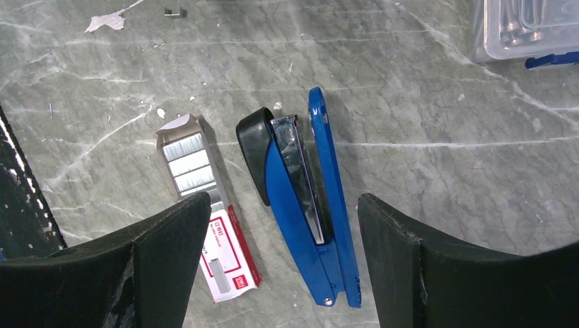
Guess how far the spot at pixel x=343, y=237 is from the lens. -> Depth: 7.8 inches.
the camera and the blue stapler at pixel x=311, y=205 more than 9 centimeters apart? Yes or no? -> Yes
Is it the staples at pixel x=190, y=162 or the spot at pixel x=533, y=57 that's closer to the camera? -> The spot at pixel x=533, y=57 is nearer the lens.
